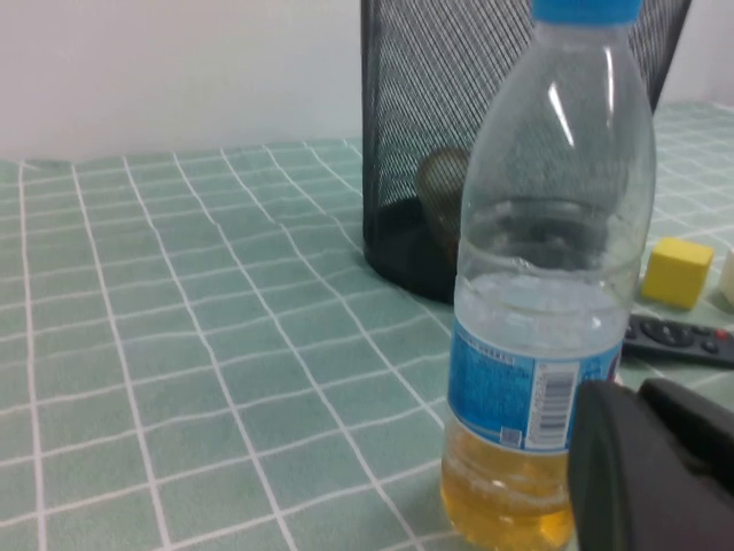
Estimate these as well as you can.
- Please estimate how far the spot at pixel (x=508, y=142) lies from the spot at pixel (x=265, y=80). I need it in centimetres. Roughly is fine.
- 57 cm
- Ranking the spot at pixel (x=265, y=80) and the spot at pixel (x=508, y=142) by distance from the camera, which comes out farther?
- the spot at pixel (x=265, y=80)
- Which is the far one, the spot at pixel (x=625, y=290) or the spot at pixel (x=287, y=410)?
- the spot at pixel (x=287, y=410)
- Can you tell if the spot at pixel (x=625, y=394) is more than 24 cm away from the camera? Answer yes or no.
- no
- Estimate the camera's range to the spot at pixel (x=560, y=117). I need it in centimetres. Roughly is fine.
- 21 cm
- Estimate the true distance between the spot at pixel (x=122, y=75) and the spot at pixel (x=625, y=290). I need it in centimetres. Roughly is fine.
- 58 cm
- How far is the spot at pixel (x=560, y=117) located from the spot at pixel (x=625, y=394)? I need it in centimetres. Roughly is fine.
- 12 cm
